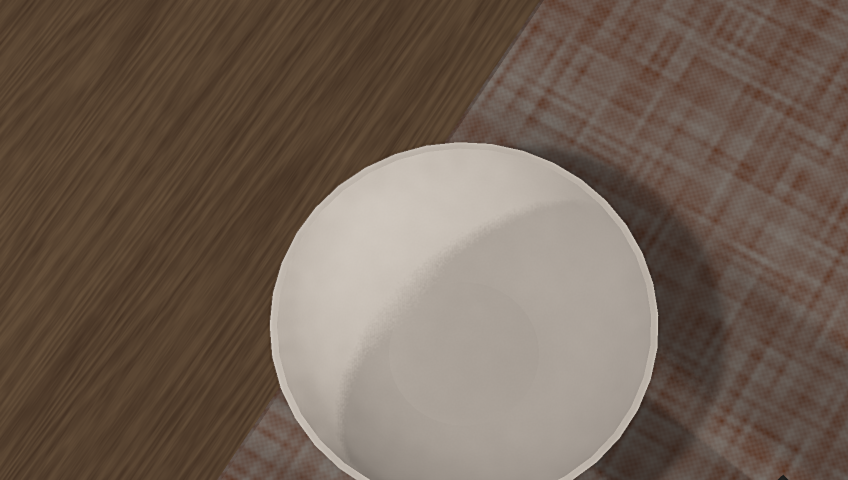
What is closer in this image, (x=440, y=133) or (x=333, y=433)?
(x=333, y=433)

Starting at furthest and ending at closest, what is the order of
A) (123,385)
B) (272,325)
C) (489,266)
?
(123,385) → (489,266) → (272,325)

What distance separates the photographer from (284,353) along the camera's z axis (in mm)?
781

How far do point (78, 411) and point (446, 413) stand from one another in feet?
2.614

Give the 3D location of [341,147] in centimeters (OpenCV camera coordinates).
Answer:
(-7.2, -8.1, 162.9)

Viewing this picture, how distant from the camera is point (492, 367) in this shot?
0.819m

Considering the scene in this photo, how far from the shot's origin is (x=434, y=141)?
1629 mm

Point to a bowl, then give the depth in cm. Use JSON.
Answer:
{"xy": [464, 319], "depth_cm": 82.7}

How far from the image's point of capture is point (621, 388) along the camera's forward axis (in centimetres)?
78.5

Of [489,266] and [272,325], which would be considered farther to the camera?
[489,266]

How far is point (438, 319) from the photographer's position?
0.827 metres

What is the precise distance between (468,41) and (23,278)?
0.441 m

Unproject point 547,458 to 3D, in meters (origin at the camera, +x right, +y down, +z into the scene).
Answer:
(0.052, 0.092, 0.786)

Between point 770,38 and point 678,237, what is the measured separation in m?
0.111

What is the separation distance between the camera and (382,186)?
0.813m

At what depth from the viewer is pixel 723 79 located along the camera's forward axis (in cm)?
87.1

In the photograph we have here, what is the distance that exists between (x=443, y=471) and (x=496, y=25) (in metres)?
0.925

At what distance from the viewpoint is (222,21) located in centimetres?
167.5
